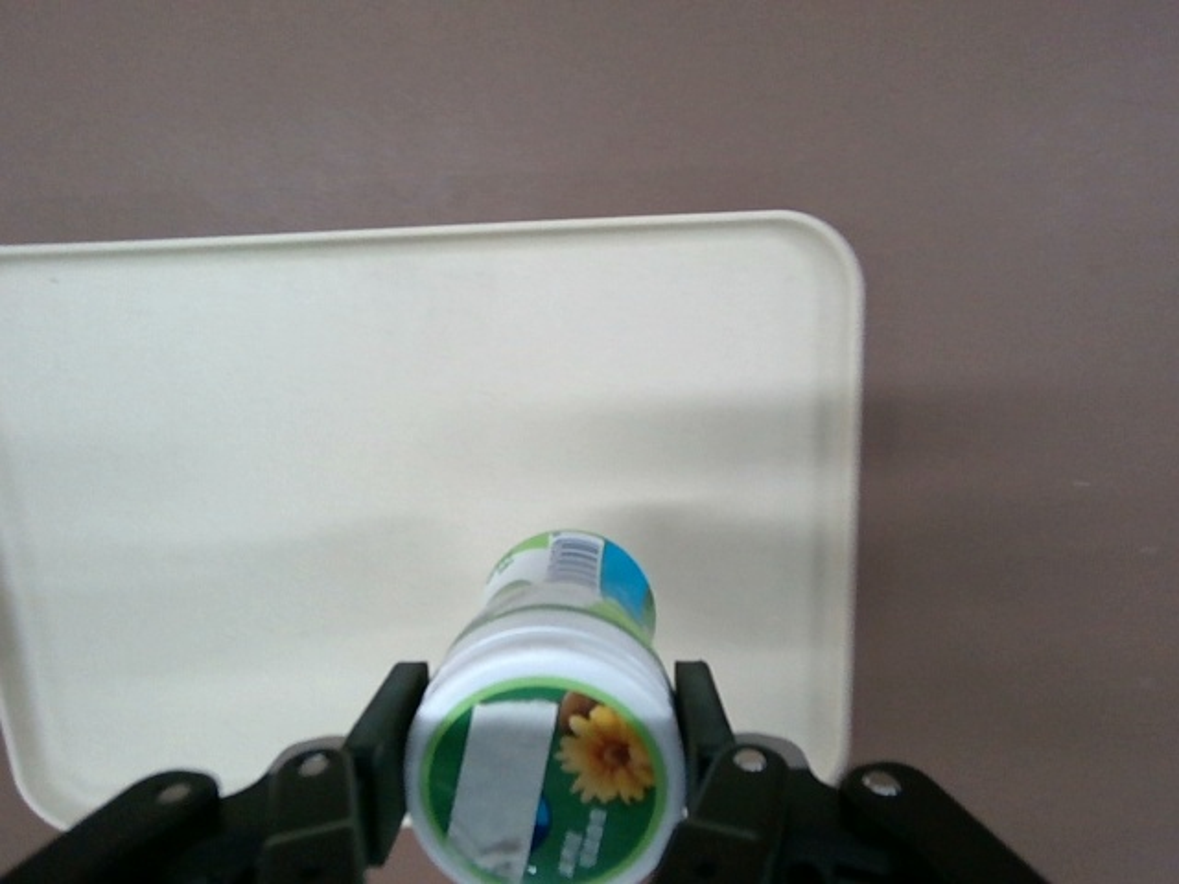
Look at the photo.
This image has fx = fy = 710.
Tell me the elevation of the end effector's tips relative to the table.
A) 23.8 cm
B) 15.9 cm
B)

